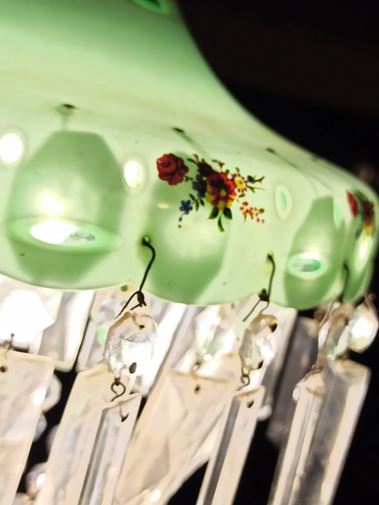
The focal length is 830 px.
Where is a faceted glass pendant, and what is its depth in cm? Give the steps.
Position in the image: (65, 330)
Edges: (55, 366), (84, 291)
Size in the image = sqrt((84 - 55)^2 + (366 - 291)^2) = 80 px
True size ≈ 2.4 cm
Distance from the camera = focal length * true size / size in the image = 830 * 2.4 / 80 = 24.9 cm
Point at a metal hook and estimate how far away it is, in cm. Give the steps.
Position in the image: (144, 280)
Edges: (116, 318), (149, 238)
Size in the image = sqrt((149 - 116)^2 + (318 - 238)^2) = 87 px
True size ≈ 2.0 cm
Distance from the camera = focal length * true size / size in the image = 830 * 2.0 / 87 = 19.1 cm
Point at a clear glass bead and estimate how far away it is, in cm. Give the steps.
Position in the image: (130, 344)
Edges: (119, 376), (140, 314)
Size in the image = sqrt((140 - 119)^2 + (376 - 314)^2) = 65 px
True size ≈ 1.5 cm
Distance from the camera = focal length * true size / size in the image = 830 * 1.5 / 65 = 19.2 cm
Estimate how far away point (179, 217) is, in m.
0.178
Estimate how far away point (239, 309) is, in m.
0.243
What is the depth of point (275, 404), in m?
0.318
